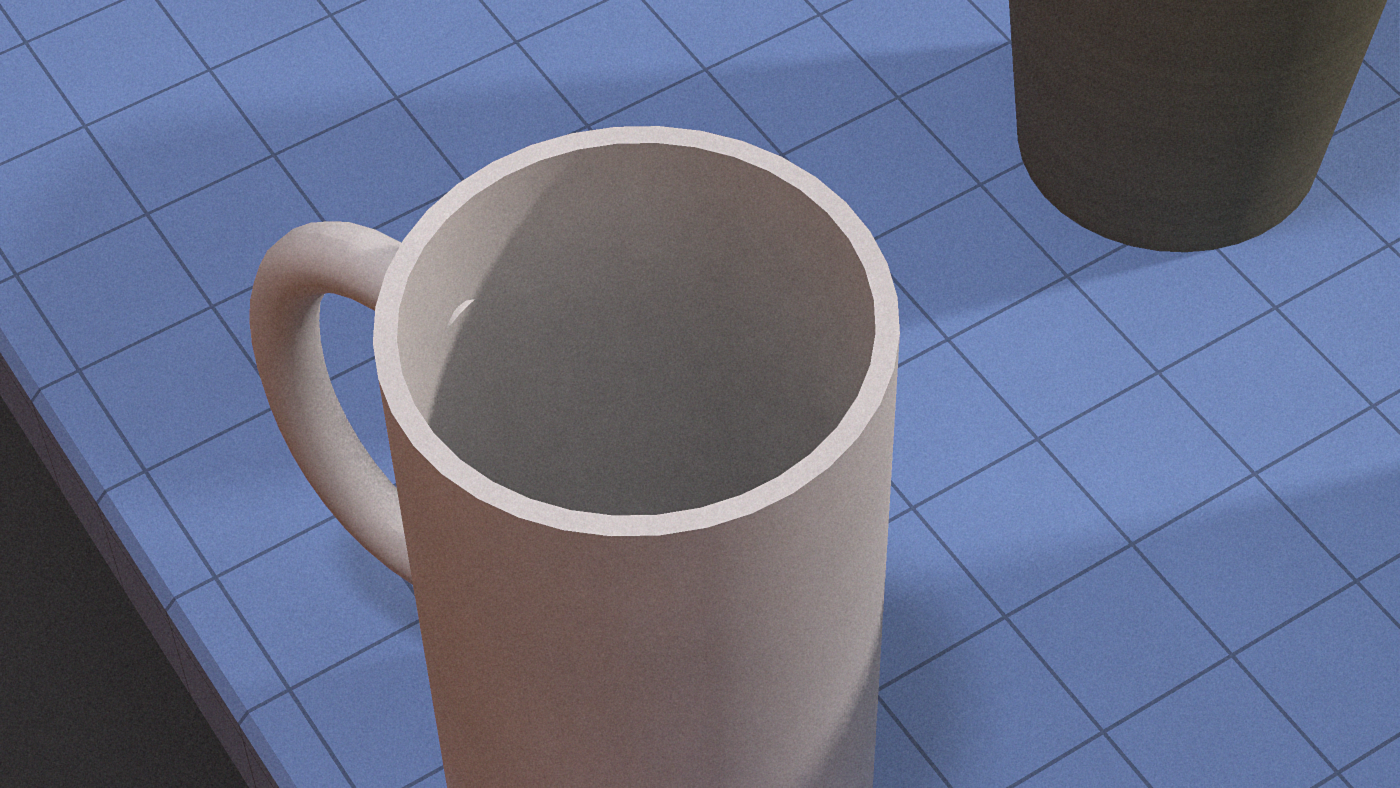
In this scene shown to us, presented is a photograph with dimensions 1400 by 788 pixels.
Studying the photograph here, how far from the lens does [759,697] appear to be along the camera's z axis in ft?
1.26

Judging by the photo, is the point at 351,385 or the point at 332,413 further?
the point at 351,385

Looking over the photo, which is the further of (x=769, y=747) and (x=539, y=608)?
(x=769, y=747)

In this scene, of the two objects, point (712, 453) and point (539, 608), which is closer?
point (539, 608)

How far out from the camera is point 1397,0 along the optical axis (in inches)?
22.00

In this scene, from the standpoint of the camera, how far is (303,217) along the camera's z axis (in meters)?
0.53

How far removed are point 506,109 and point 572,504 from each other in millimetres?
121

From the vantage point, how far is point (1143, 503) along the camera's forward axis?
0.49m

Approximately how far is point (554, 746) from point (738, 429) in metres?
0.06

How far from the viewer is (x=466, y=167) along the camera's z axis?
1.761 ft

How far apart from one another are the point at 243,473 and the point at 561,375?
94 mm

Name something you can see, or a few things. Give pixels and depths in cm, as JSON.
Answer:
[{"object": "mug", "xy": [614, 398], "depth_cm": 43.0}]

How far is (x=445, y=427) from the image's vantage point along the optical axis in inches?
15.96

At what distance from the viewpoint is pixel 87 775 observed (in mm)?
1368

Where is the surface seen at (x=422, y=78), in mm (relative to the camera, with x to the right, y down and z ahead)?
(-52, -59, 550)

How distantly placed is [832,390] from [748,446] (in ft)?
0.10

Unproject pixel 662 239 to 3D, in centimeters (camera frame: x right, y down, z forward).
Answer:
(-0.5, -2.1, 40.2)

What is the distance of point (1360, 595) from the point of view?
47.7 centimetres
